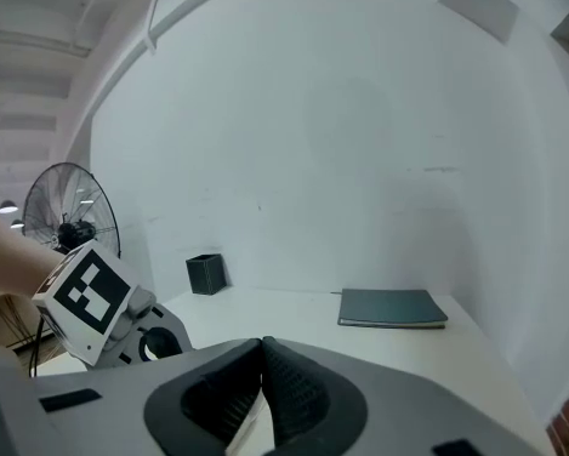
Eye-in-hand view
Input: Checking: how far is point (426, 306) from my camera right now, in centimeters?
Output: Around 35.6cm
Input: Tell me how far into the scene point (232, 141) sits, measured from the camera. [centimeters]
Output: Around 57.5cm
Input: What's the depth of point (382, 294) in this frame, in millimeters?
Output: Around 447mm
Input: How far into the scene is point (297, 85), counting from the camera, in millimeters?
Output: Around 486mm
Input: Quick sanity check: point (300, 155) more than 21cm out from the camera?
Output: Yes
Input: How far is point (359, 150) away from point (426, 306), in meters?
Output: Around 0.412m
